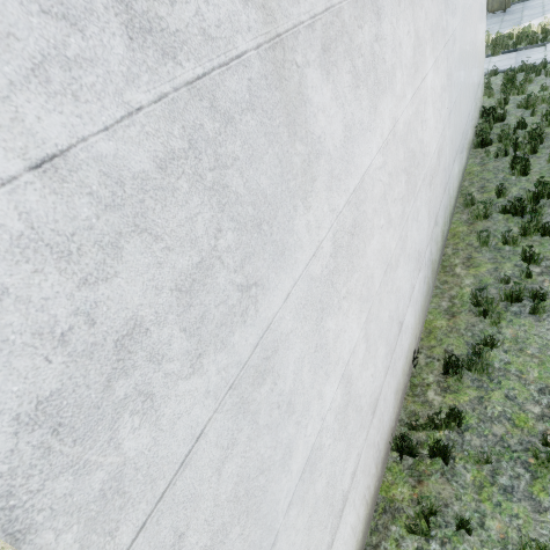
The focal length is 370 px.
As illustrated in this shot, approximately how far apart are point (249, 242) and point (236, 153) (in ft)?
1.52

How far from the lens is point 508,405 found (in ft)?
18.4

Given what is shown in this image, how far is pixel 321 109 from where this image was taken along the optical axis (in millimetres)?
2559

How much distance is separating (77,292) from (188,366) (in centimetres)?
66

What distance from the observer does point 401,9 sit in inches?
158

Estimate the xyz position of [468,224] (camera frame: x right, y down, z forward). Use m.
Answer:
(4.35, -1.20, 8.95)

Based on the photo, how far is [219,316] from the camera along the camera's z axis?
1.81 m

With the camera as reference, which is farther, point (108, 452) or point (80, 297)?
point (108, 452)

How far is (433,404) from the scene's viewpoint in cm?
585

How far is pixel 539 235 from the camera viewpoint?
319 inches

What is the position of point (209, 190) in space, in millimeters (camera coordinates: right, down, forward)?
(-307, -387, 1641)

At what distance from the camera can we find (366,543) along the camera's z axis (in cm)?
472

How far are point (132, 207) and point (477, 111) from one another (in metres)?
14.2

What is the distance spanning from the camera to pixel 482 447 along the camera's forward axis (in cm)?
527

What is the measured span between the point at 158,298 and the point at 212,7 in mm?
1275

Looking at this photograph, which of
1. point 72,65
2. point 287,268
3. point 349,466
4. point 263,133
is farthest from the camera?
point 349,466

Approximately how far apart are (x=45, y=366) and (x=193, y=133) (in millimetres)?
1047

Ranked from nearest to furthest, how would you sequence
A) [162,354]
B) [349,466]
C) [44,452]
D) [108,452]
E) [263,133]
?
[44,452], [108,452], [162,354], [263,133], [349,466]

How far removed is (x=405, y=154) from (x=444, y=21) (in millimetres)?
3231

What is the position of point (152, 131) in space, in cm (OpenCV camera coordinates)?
(-47, -54, 133)

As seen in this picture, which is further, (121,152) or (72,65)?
(121,152)

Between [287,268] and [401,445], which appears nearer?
[287,268]

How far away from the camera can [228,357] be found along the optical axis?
191 cm
